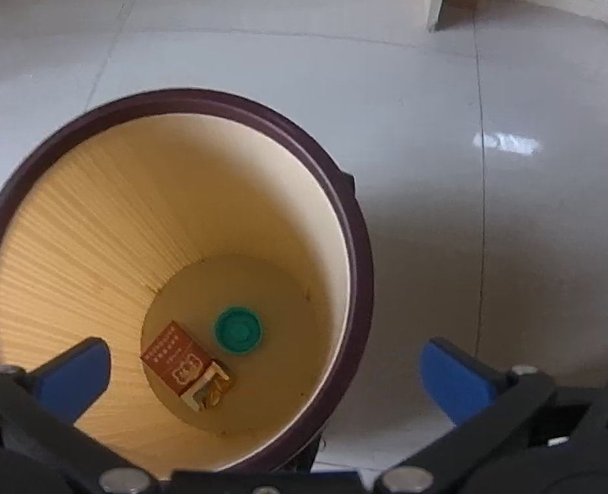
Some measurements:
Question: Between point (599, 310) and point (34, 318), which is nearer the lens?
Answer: Point (34, 318).

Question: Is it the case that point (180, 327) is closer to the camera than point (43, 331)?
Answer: No.

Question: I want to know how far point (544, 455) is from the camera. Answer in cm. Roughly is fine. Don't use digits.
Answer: Six centimetres.

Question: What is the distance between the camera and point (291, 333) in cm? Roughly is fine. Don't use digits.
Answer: Forty-nine centimetres.

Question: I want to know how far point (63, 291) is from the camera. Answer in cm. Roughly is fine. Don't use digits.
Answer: Thirty-four centimetres.

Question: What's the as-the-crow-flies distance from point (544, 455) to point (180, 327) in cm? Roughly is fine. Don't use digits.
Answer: Forty-five centimetres.

